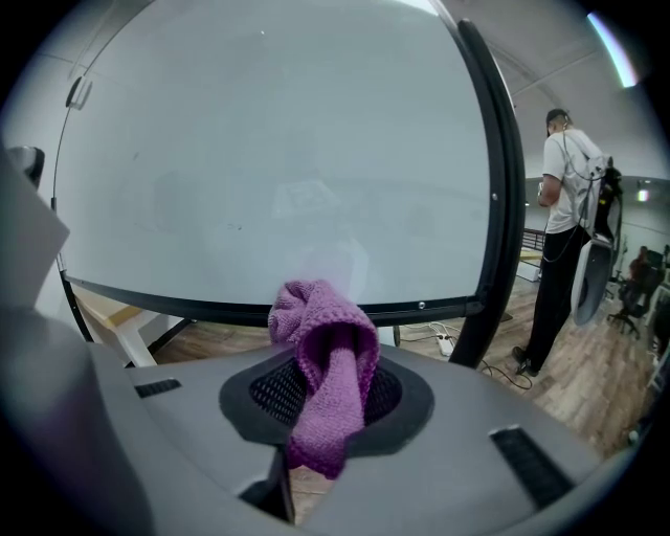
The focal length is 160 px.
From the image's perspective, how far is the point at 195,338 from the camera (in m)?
0.922

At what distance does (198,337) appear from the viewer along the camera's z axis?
0.938 metres

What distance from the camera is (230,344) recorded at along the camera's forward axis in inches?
37.42

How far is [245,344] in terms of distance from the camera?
980 millimetres

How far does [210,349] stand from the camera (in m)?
0.875

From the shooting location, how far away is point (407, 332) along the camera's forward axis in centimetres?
107.9

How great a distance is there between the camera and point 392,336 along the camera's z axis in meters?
0.727
